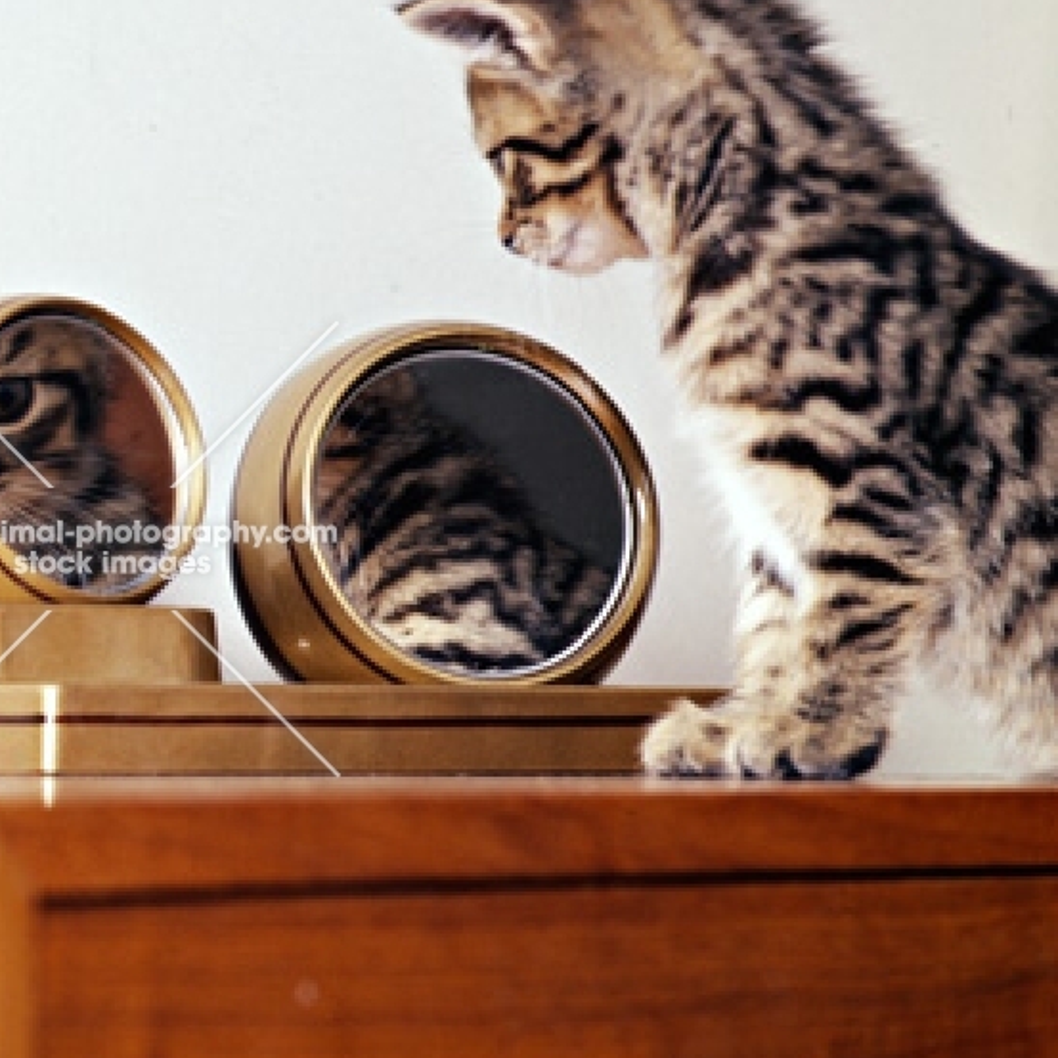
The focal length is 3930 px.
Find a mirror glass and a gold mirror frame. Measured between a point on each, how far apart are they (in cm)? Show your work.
Mirror glass: pixel (473, 511), depth: about 105.8 cm
Gold mirror frame: pixel (301, 565), depth: about 103.2 cm
Difference in the image plane: about 5.0 cm
Depth difference = 105.8 - 103.2 = 2.6 cm
Straight-line distance = sqrt(difference in the image plane^2 + depth difference^2) = sqrt(5.0^2 + 2.6^2) = 5.6 cm
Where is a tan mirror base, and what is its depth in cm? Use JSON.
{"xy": [140, 703], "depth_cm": 97.3}
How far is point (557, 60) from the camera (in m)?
1.05
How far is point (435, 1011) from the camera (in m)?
0.82
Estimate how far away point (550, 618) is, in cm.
106.5
